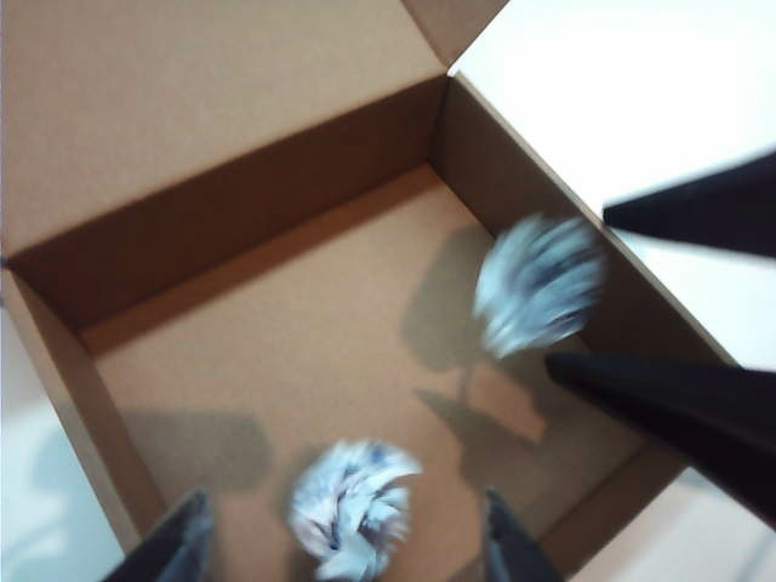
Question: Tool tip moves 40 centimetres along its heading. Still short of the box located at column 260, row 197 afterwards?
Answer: No.

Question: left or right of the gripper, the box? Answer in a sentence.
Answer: It's left for the box.

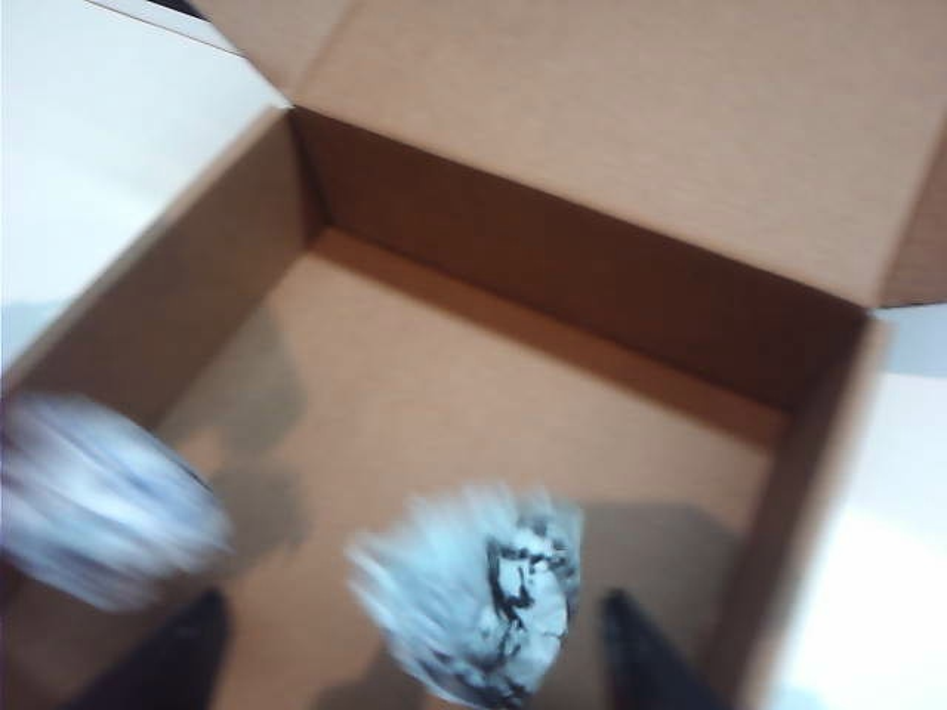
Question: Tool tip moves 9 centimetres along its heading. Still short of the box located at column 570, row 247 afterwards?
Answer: Yes.

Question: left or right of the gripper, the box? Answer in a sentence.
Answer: It's right for the box.

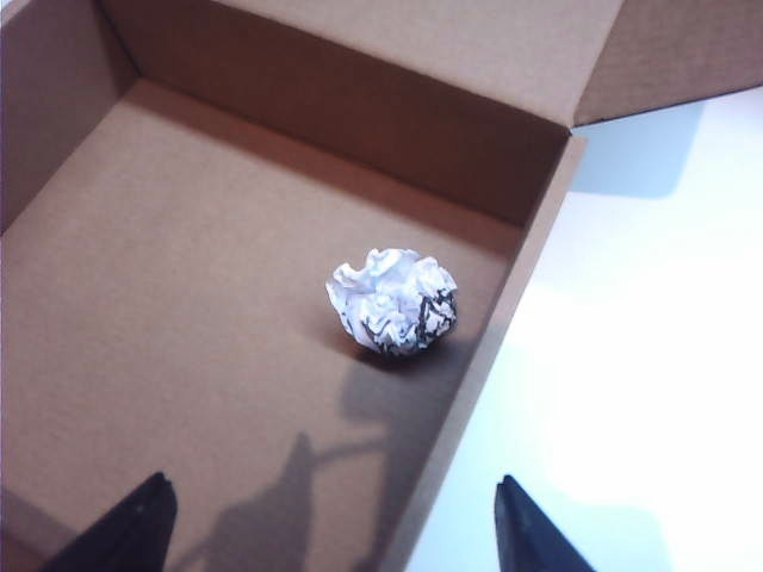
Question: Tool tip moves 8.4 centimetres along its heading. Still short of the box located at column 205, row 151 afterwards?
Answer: Yes.

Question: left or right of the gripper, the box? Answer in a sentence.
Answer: It's left for the box.

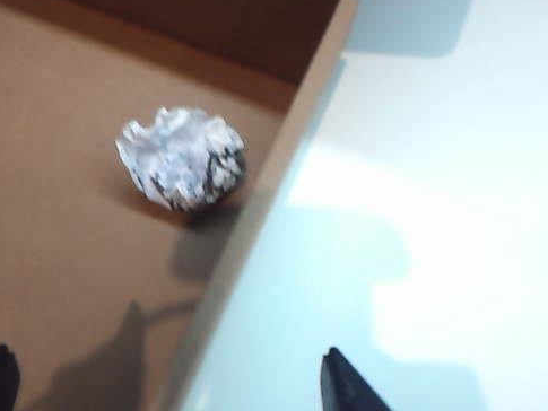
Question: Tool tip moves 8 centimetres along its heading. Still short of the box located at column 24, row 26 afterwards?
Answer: Yes.

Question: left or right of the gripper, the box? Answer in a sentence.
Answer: It's left for the box.

